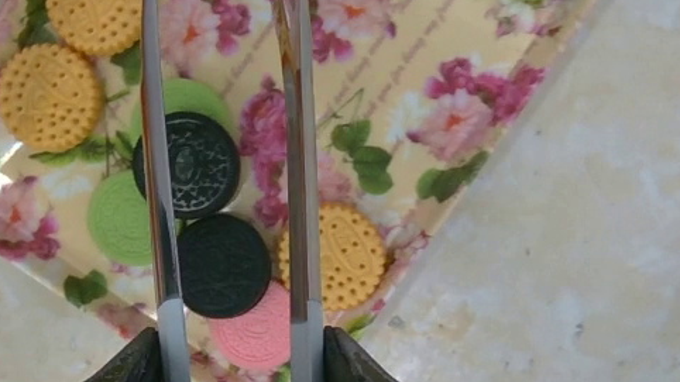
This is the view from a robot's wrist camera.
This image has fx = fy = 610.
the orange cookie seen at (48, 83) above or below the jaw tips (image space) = above
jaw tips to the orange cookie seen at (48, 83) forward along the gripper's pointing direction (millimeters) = 155
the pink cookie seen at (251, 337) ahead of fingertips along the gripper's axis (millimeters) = 74
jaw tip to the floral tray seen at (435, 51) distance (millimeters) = 184
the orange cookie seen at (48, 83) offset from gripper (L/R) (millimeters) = left by 92
